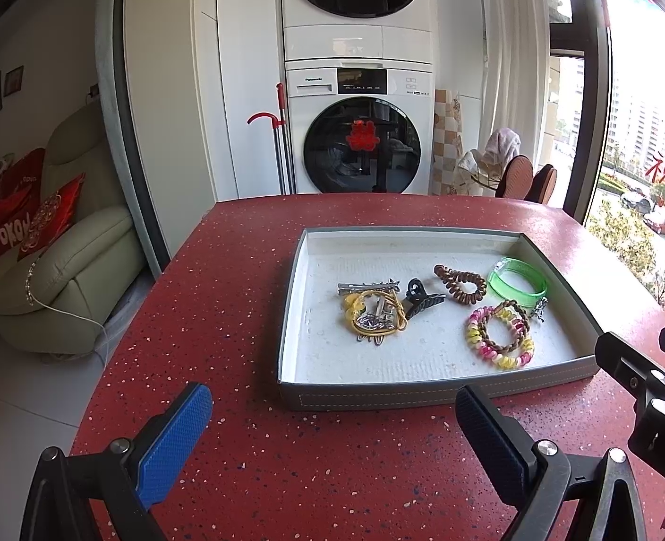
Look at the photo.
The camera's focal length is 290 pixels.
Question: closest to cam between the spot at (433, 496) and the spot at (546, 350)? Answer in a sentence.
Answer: The spot at (433, 496) and the spot at (546, 350) differ in depth, and the closer of them is the spot at (433, 496).

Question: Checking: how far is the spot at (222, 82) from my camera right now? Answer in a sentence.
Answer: The camera's distance to the spot at (222, 82) comes out to 953 mm.

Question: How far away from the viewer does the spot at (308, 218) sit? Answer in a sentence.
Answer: The spot at (308, 218) appears at a camera distance of 446 mm.

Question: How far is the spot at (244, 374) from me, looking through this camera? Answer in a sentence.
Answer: The picture puts the spot at (244, 374) at a depth of 217 mm.

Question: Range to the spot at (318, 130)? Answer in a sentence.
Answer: The estimated depth of the spot at (318, 130) from the camera is 1092 mm.

